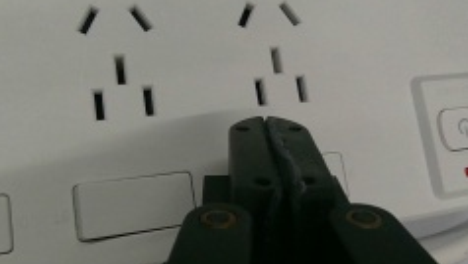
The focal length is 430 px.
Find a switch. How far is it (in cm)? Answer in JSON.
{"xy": [463, 123], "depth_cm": 13.4}
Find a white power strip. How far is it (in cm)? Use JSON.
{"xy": [40, 81], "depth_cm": 10.8}
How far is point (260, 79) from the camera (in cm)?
12.3
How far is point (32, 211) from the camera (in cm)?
10.2
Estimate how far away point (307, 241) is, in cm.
7.8
